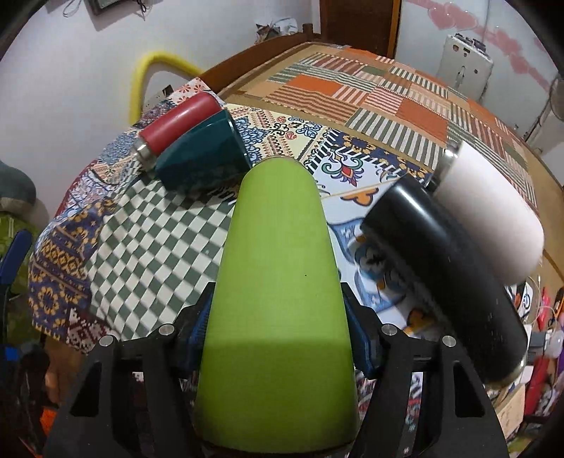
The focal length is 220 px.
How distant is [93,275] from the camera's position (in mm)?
192

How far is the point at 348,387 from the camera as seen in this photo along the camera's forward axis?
0.061 m

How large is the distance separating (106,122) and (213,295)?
1.230 m

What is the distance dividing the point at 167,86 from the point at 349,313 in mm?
1434

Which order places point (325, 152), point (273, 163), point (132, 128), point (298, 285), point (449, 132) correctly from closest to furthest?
point (298, 285) → point (273, 163) → point (325, 152) → point (132, 128) → point (449, 132)

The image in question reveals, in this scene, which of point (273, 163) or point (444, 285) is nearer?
point (444, 285)

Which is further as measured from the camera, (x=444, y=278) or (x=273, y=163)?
(x=273, y=163)

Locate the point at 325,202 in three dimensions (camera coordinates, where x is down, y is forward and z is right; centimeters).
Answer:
(-3.0, 20.2, 4.7)

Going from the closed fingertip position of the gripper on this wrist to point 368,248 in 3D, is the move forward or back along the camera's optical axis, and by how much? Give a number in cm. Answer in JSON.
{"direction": "forward", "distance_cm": 4.8}

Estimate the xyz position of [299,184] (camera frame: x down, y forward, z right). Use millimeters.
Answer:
(-31, 136, 15)

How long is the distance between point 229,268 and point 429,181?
168 mm

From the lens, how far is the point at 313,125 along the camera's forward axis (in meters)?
0.259

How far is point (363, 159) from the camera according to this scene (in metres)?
0.224

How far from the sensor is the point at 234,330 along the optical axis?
7.4cm

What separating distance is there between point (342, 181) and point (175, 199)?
0.183 meters

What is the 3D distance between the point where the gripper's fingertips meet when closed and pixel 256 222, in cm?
4.8

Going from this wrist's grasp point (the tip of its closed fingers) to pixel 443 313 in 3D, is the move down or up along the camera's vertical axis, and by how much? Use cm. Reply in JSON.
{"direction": "down", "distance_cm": 2.1}

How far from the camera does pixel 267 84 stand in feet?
2.135

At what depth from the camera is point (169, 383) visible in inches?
2.09

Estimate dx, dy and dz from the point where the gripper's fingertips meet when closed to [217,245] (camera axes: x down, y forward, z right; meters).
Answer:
(-0.026, 0.064, -0.054)

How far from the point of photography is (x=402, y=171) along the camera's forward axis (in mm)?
212

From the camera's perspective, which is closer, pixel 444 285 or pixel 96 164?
pixel 444 285

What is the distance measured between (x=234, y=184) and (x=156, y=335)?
0.180 meters

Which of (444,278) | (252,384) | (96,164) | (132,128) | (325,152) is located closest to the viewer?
(252,384)

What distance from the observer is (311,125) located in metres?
0.260

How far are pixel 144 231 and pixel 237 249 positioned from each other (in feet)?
0.543

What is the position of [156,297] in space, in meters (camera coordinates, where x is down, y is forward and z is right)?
(0.059, 0.174, -0.110)
